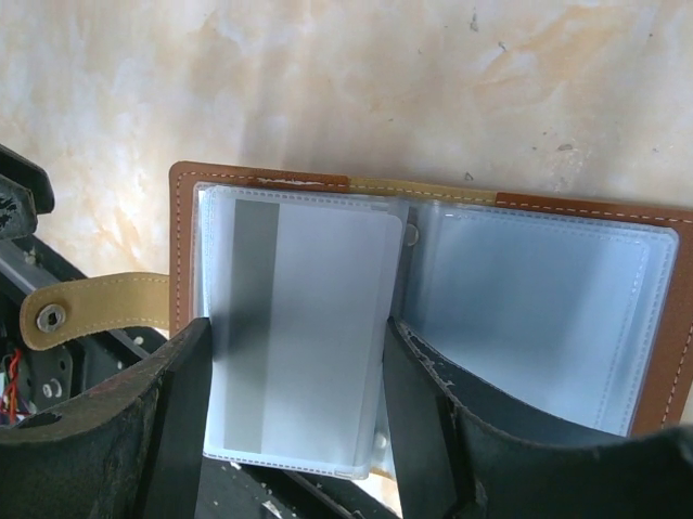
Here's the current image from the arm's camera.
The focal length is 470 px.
Need the farther of the spot at x=555, y=80 and the spot at x=163, y=60 from the camera. spot at x=163, y=60
Which is closer to where the photo was taken from, the spot at x=249, y=484 or the spot at x=540, y=101? spot at x=540, y=101
Please give distance of the spot at x=227, y=246 from the spot at x=256, y=262. Report lengths in mm. 10
From this vantage point, how far off is the spot at x=64, y=257? Report lengths in mm. 288
